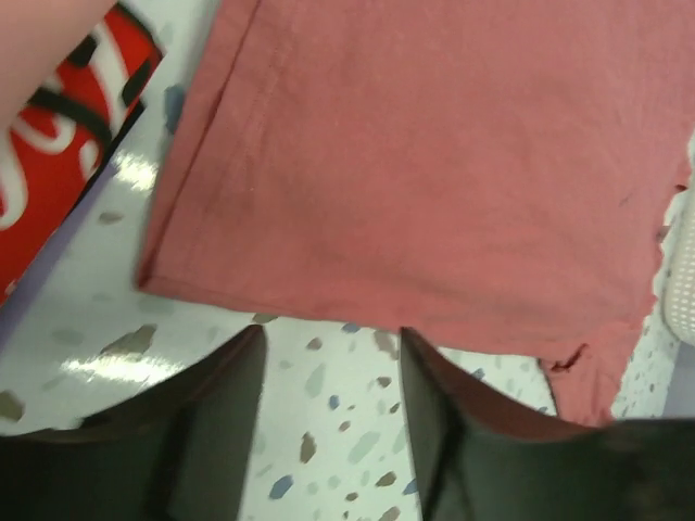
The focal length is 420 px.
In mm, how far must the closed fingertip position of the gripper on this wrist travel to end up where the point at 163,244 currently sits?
95

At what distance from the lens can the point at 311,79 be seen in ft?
0.744

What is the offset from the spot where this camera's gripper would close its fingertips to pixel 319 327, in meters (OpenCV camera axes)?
(-0.012, 0.013, 0.102)

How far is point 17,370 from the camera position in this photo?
0.164 m

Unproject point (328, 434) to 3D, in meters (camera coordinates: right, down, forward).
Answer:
(-0.016, 0.107, 0.264)

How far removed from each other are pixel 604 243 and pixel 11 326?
0.497 meters

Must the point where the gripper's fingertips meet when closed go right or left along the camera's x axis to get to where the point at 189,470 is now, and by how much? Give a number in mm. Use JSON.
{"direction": "left", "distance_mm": 21}

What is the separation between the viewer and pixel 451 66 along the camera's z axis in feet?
0.957

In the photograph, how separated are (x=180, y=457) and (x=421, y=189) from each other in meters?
0.243

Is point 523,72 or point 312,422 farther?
point 523,72

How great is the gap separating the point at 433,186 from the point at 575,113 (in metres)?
0.192

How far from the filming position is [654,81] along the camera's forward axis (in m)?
0.482

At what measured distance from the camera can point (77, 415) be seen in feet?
0.586

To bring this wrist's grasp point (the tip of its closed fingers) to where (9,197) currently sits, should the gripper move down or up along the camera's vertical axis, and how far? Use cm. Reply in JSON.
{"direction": "up", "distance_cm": 4.2}

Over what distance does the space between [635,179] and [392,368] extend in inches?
15.50

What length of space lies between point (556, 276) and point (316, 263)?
26.2cm

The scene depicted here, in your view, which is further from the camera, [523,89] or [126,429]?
[523,89]

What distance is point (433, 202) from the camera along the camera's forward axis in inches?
11.59

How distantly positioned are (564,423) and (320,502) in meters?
0.241

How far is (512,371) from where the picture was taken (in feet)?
1.273

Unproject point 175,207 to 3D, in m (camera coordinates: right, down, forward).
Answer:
(-0.081, -0.026, 0.192)

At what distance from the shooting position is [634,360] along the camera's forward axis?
585 mm

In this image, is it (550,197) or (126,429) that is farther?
(550,197)

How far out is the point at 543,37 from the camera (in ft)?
1.124

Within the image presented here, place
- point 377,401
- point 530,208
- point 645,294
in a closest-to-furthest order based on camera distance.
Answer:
point 377,401 → point 530,208 → point 645,294

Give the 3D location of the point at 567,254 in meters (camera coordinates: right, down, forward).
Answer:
(0.205, -0.009, 0.404)

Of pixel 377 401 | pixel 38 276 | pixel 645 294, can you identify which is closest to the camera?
pixel 38 276
